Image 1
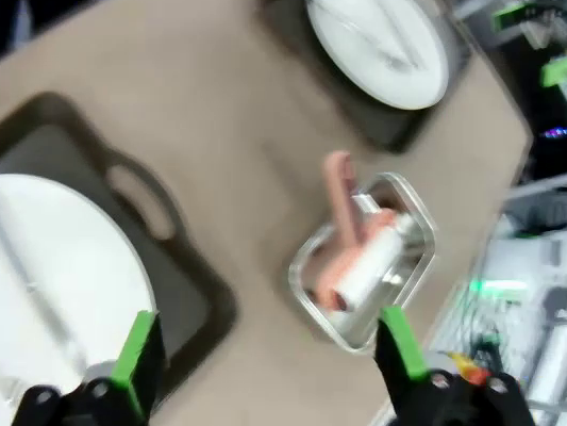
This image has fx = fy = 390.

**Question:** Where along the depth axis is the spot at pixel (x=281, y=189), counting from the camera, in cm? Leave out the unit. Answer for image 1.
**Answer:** 42.4

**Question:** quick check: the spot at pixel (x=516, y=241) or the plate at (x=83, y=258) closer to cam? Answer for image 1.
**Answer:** plate at (x=83, y=258)

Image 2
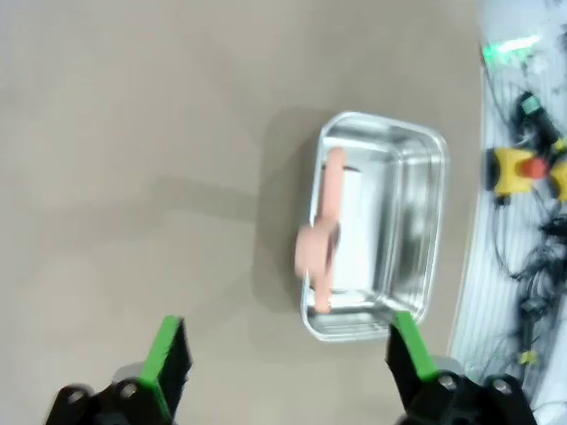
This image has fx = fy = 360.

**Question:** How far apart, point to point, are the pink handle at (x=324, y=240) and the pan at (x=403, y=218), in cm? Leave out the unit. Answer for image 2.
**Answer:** 13.4

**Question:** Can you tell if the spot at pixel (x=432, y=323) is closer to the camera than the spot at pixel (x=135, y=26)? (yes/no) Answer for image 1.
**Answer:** no

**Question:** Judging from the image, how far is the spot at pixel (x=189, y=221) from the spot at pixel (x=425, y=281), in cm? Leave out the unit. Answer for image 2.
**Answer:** 22.1

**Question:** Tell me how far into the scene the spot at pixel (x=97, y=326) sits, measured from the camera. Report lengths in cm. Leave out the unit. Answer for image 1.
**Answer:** 29.6

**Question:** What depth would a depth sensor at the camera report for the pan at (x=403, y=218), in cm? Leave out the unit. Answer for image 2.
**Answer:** 35.0

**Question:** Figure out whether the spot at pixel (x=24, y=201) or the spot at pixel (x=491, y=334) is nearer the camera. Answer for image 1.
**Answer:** spot at pixel (x=24, y=201)

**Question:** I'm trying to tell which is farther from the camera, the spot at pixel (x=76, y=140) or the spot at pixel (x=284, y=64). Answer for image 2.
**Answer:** spot at pixel (x=284, y=64)

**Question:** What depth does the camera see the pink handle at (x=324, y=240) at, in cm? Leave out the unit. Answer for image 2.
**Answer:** 25.3

